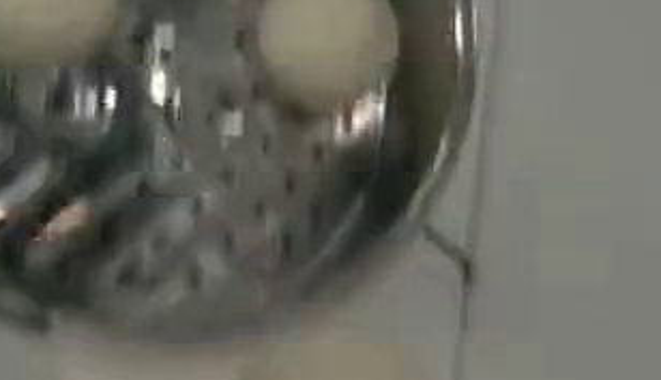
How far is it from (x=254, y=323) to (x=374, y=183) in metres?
0.11

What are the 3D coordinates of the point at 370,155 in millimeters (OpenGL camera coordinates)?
(21, 18, -390)

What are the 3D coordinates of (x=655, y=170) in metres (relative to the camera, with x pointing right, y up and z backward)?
(0.317, 0.017, -0.698)

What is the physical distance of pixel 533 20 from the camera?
0.66m

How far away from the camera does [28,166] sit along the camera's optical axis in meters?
0.31

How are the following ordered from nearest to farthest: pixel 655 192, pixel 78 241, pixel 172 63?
1. pixel 78 241
2. pixel 172 63
3. pixel 655 192

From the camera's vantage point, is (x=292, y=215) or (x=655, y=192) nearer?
(x=292, y=215)

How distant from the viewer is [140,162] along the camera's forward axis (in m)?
0.33

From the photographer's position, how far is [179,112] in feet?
1.14

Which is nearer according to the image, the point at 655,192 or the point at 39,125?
the point at 39,125

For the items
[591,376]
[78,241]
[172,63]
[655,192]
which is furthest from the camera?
[655,192]

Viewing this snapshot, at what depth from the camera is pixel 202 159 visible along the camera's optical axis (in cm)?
35.0

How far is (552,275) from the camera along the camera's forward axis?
0.62 m

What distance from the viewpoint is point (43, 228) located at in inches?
11.98

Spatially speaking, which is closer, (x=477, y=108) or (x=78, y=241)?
(x=78, y=241)

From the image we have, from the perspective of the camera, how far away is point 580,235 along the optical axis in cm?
64.2

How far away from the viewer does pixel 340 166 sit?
38.4cm

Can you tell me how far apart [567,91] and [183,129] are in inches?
17.09

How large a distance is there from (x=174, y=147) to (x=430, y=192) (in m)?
0.12

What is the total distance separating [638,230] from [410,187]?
0.42 m

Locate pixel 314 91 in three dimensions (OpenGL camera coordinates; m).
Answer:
(-0.009, 0.048, -0.358)

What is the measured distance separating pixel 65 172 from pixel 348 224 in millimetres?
146

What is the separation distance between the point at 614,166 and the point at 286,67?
0.44 metres
